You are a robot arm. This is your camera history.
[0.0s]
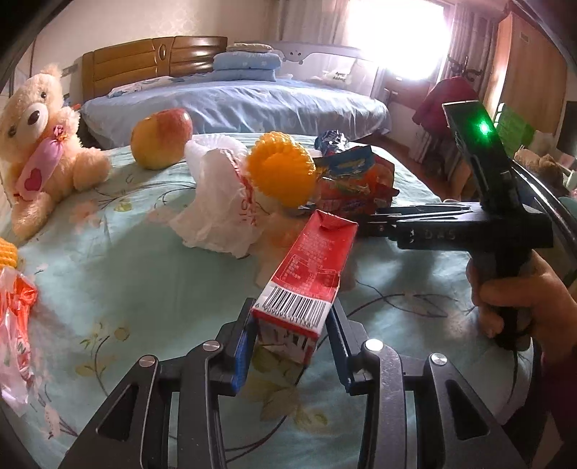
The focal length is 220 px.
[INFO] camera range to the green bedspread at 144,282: 14 centimeters.
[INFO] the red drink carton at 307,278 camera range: 11 centimeters.
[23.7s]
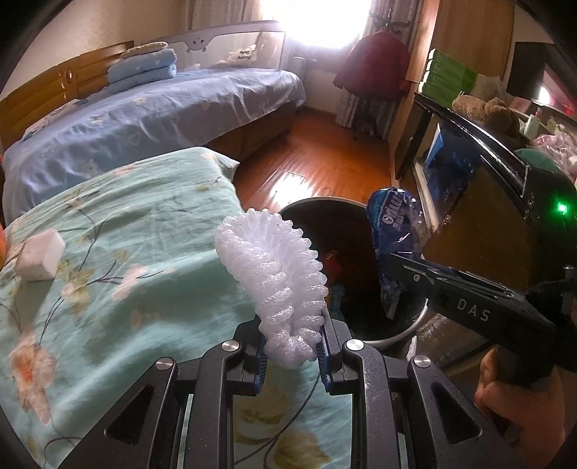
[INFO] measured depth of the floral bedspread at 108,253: 16 centimeters.
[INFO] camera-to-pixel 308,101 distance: 207 centimeters.
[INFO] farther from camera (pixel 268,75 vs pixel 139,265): Pixel 268,75.
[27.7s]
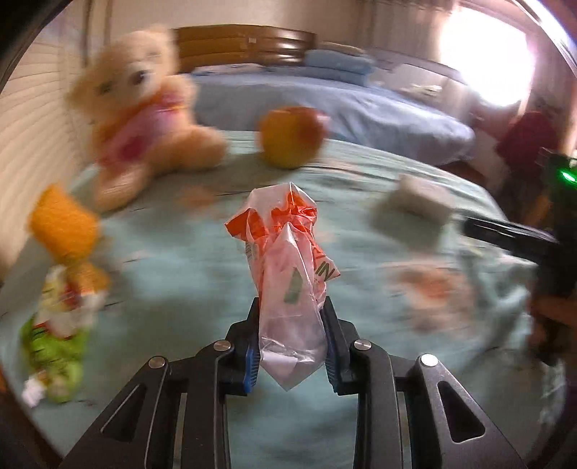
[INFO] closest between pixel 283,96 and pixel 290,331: Pixel 290,331.
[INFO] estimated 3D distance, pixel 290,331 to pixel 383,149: 57 centimeters.
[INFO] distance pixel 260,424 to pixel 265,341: 6 centimeters.
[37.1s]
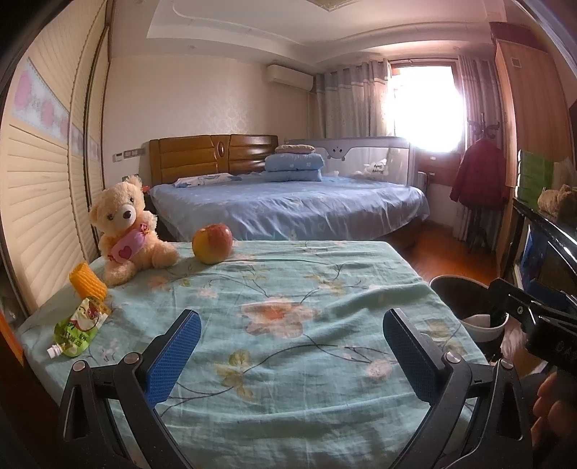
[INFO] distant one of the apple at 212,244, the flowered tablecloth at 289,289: The apple.
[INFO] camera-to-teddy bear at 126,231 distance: 36 centimeters.
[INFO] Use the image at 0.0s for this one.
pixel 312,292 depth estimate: 10 centimeters.
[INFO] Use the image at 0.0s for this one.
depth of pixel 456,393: 5 centimeters.
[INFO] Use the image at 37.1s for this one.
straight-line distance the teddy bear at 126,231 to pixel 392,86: 313 centimeters.
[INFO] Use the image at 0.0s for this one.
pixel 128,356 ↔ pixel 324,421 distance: 12 centimeters.
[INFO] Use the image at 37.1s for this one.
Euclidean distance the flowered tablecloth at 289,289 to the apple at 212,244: 19 centimeters.
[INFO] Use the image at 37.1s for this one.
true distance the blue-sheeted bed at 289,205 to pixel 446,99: 260 centimeters.
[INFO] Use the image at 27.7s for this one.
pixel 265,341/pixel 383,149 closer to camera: Pixel 265,341.
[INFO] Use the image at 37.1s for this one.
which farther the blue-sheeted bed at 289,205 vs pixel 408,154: Pixel 408,154.
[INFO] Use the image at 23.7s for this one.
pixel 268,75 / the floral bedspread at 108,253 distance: 129 centimeters.
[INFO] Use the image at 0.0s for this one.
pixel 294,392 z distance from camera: 11 centimeters.
